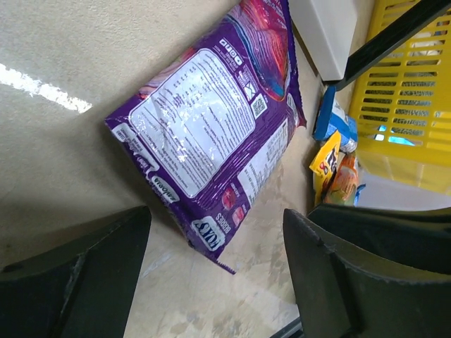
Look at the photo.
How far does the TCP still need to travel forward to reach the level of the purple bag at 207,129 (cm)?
about 3.6 centimeters
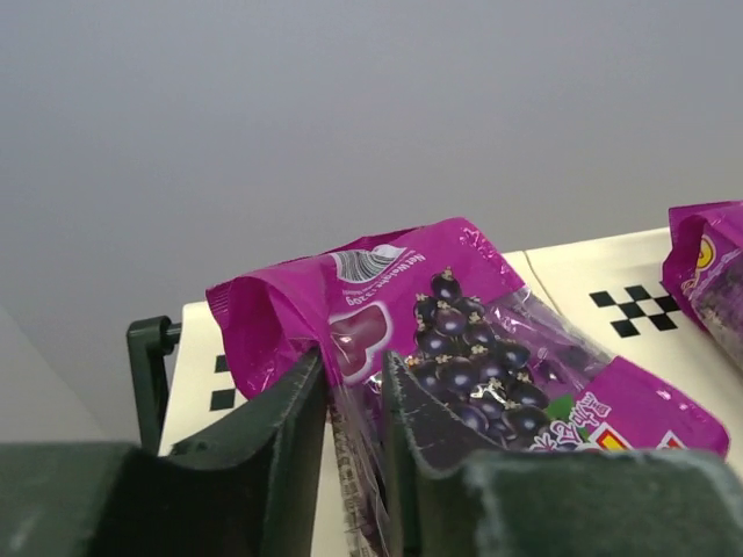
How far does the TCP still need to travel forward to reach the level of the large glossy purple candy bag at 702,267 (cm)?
about 8.0 centimeters
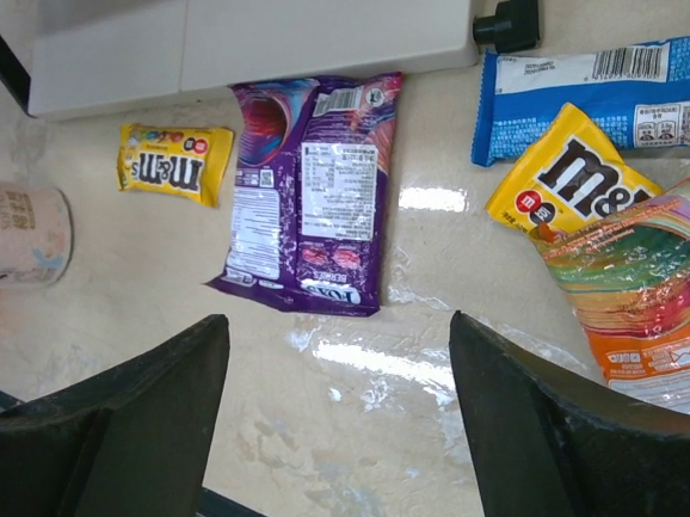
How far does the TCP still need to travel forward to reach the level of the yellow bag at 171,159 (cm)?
about 22.8 centimeters
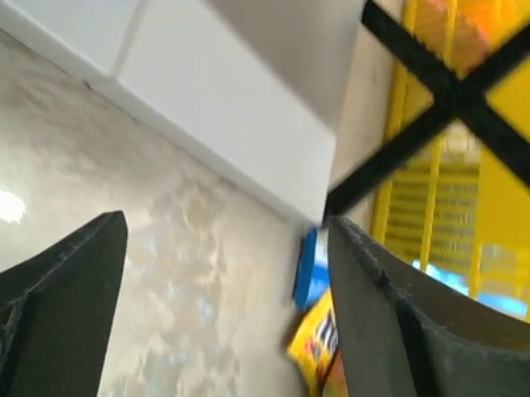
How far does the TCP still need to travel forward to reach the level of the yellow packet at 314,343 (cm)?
about 7.8 centimeters
